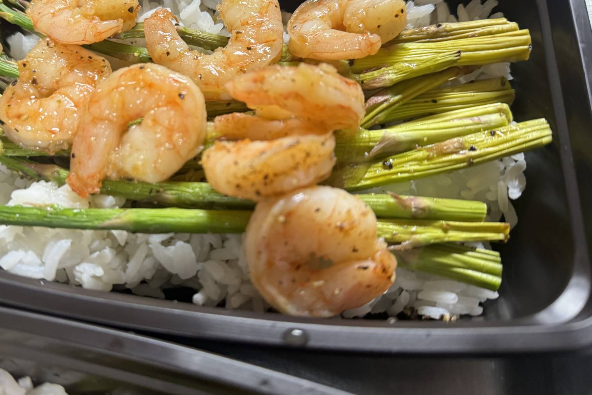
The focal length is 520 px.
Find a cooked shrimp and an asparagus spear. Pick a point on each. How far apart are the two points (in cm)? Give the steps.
Cooked shrimp: pixel (318, 252), depth ≈ 13.8 cm
Asparagus spear: pixel (446, 156), depth ≈ 15.9 cm
Gap in the image plane ≈ 4.9 cm
Depth gap = 15.9 - 13.8 = 2.1 cm
Distance = sqrt(gap in the image plane^2 + depth gap^2) = sqrt(4.9^2 + 2.1^2) = 5.3 cm
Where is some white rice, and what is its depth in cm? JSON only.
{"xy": [192, 253], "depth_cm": 16.2}
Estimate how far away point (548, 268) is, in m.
0.153
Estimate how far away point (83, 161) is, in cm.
15.4
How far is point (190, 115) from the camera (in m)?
0.147
